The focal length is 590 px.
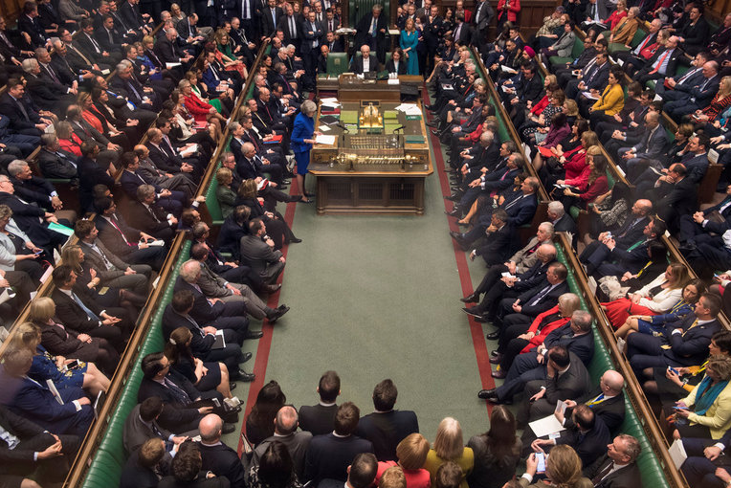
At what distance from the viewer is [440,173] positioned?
9.43 m

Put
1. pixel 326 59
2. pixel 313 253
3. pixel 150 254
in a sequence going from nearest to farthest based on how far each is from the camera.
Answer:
pixel 150 254
pixel 313 253
pixel 326 59

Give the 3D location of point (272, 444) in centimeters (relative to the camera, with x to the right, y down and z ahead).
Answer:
(-52, 113, 329)

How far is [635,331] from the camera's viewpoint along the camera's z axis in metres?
4.89

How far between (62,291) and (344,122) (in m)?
5.48

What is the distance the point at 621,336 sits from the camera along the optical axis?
5050 mm

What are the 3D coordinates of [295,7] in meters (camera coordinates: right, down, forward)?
(-1.47, -4.94, 12.27)

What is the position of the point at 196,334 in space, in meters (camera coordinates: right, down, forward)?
(-1.45, 0.77, 5.02)

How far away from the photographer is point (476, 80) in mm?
9687

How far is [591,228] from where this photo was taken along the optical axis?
22.4ft

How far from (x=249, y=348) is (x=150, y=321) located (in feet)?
4.07

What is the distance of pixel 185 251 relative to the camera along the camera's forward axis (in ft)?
19.1

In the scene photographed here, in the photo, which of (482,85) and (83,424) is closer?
(83,424)

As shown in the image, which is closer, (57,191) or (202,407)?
(202,407)

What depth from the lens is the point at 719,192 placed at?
684cm

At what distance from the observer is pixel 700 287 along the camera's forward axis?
4697 millimetres

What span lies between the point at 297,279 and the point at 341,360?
4.81 feet

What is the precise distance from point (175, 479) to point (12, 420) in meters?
1.25

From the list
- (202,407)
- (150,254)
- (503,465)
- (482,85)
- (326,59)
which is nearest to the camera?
(503,465)

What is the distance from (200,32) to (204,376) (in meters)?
9.11

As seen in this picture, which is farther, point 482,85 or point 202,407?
point 482,85

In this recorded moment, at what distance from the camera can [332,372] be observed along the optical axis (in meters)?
4.10

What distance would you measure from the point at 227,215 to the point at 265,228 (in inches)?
21.0
